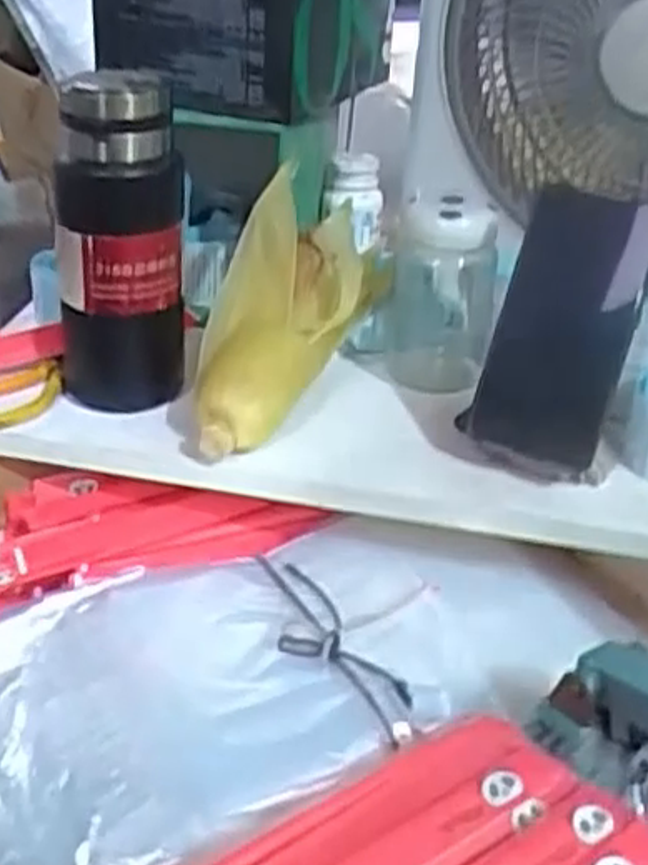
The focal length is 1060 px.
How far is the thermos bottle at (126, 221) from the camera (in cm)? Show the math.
Endpoints: (120, 70), (118, 412)
Actual span ~ 22.5 cm
Apparent span = sqrt((120 - 118)**2 + (412 - 70)**2) = 342 px
Distance from the camera = focal length * actual span / apparent span = 1060 * 22.5 / 342 = 69.7 cm
